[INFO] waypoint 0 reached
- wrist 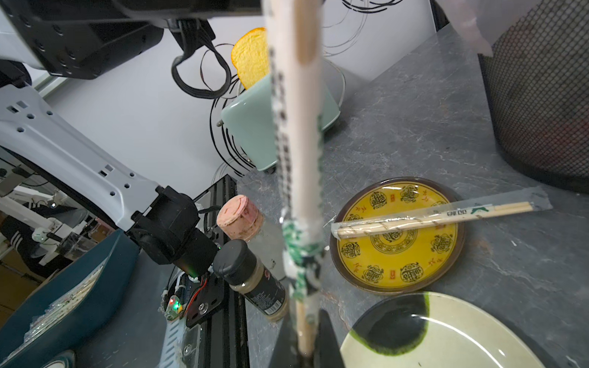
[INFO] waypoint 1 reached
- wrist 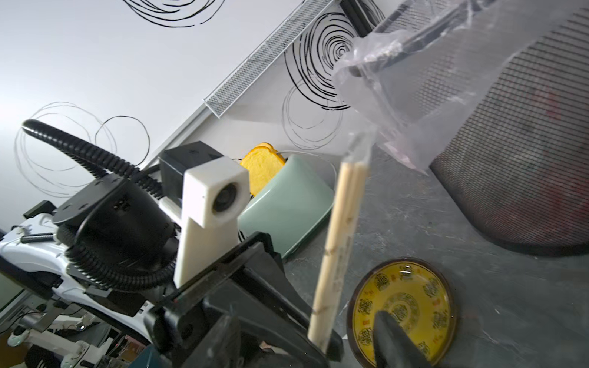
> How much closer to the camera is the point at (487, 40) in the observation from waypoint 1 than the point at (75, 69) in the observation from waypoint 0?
33 mm
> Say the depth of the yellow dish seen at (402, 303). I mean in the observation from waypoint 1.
Approximately 333 mm
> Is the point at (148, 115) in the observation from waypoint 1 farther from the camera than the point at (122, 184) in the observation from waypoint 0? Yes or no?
Yes
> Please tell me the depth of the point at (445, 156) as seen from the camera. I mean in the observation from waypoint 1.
Approximately 233 mm
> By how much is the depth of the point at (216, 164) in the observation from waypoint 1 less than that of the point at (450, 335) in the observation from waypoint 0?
49 mm
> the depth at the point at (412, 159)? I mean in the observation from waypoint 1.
Approximately 248 mm
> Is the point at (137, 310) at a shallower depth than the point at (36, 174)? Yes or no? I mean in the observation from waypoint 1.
Yes
